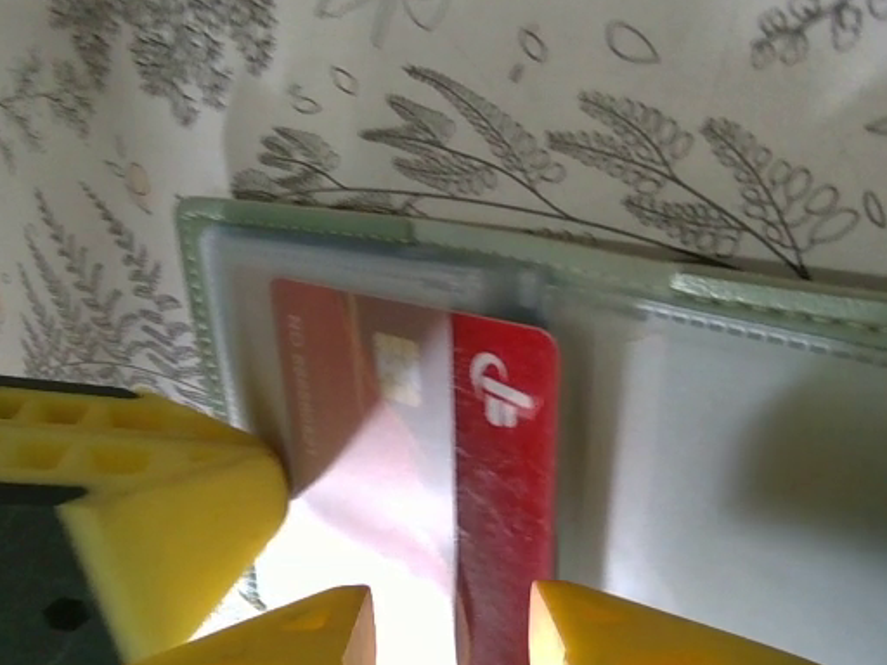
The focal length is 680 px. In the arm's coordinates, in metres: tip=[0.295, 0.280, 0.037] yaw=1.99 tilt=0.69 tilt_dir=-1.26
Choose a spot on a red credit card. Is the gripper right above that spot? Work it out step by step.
Red credit card: pixel (501, 515)
Where the gripper would land: (513, 561)
Error right in the image ≈ -0.003 m
Error up in the image ≈ 0.009 m
Image right, in the arm's axes = (cos(yaw), sin(yaw)) = (cos(1.99), sin(1.99)) = (-0.407, 0.913)
Image up, in the arm's axes = (-sin(yaw), cos(yaw)) = (-0.913, -0.407)
Move = error right * image right + error up * image up = -0.003 * (-0.407, 0.913) + 0.009 * (-0.913, -0.407) = (-0.007, -0.006) m
New position = tip + move = (0.295, 0.280) + (-0.007, -0.006) = (0.288, 0.274) m
Distance to move = sqrt((-0.007)^2 + (-0.006)^2) = 0.009 m
Lined up (within 0.02 m)? 0.009 < 0.02, so yes
